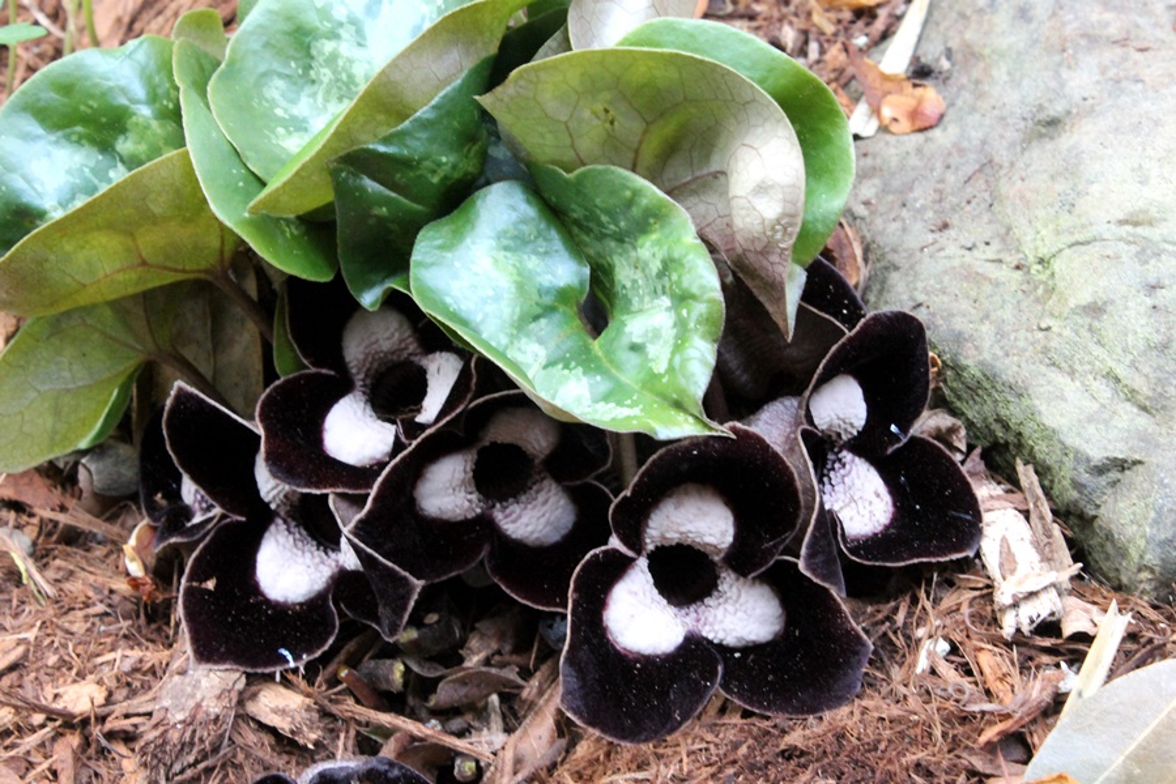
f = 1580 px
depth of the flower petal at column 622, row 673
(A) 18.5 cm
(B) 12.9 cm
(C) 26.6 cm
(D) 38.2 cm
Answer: C
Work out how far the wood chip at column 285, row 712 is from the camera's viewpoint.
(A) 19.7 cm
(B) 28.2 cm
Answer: B
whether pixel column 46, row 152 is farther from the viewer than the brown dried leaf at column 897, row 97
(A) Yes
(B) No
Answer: B
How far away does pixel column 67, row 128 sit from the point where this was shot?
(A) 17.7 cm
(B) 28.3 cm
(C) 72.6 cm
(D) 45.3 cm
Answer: B
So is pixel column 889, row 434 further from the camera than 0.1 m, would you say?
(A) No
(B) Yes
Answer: B
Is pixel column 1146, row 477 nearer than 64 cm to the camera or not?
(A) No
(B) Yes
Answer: B
